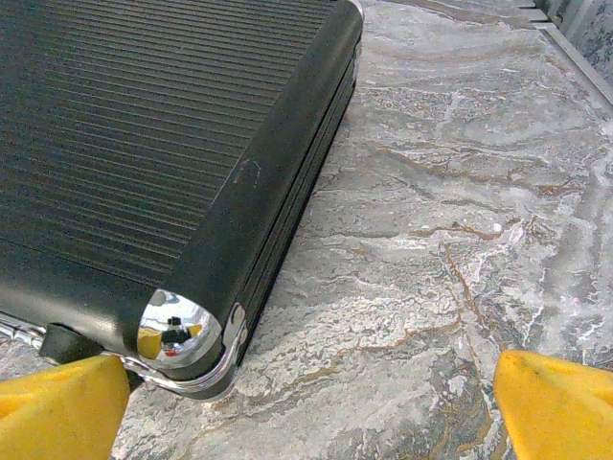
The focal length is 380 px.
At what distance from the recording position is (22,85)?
146 mm

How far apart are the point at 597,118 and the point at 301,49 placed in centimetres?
21.2

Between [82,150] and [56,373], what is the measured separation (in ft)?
0.245

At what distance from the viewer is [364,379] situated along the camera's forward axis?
0.146 metres

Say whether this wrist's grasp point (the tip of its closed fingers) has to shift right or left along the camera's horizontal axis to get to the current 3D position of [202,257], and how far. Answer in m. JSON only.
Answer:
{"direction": "left", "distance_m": 0.030}

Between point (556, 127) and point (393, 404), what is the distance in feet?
0.690

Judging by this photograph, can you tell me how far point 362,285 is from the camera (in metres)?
0.170

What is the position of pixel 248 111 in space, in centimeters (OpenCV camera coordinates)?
(-2.2, -4.4, 13.9)

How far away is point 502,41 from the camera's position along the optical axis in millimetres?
306

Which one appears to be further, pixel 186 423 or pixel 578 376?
pixel 186 423

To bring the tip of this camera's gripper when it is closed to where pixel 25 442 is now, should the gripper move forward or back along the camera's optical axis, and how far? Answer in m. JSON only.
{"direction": "back", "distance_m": 0.031}

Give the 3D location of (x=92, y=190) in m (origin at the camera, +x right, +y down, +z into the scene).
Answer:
(-0.065, -0.012, 0.113)

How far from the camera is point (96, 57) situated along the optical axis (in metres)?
0.160

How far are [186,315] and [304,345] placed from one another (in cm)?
7.0

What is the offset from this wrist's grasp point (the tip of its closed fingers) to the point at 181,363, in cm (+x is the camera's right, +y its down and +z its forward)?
(-3.4, 0.0, 0.5)

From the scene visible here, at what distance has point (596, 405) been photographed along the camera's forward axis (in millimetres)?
64

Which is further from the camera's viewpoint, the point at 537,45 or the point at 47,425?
the point at 537,45

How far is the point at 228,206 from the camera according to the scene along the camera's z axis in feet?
0.370

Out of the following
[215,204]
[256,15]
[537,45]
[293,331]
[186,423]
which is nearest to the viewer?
[215,204]

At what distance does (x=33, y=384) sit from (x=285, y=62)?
141 mm

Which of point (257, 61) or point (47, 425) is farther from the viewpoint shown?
point (257, 61)

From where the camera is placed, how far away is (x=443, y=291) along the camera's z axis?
6.65 inches

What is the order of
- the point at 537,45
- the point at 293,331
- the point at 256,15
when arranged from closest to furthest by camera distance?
1. the point at 293,331
2. the point at 256,15
3. the point at 537,45

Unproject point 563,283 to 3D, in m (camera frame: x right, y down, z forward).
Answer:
(0.119, 0.025, 0.172)

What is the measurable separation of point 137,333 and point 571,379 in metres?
0.097

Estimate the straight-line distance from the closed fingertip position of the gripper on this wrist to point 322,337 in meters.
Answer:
0.063

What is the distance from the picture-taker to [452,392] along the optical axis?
14.3cm
